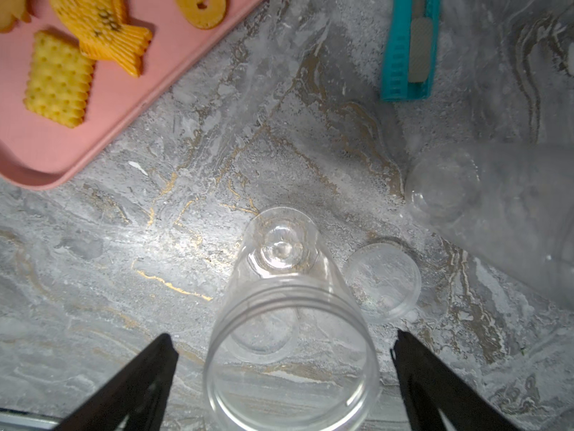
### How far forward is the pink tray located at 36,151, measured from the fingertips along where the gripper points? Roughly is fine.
11 cm

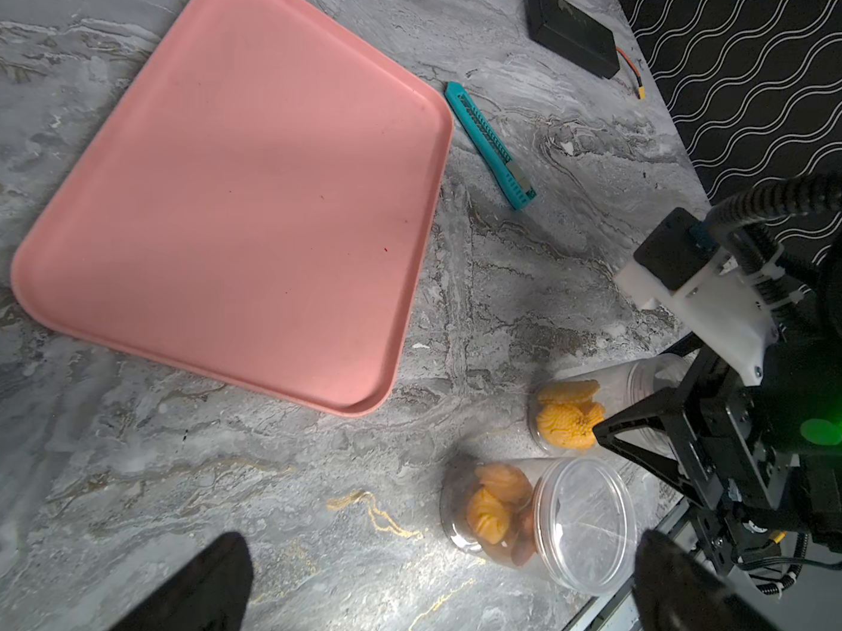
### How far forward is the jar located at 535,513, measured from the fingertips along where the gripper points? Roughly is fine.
9 cm

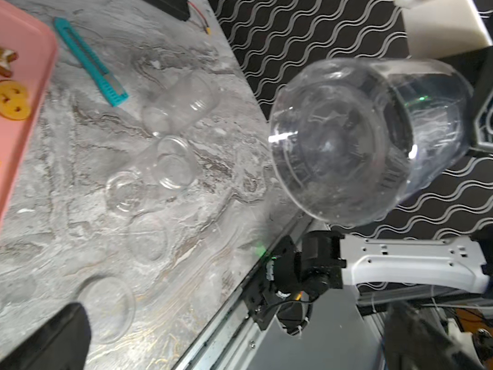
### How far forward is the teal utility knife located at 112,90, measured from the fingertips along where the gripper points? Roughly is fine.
39 cm

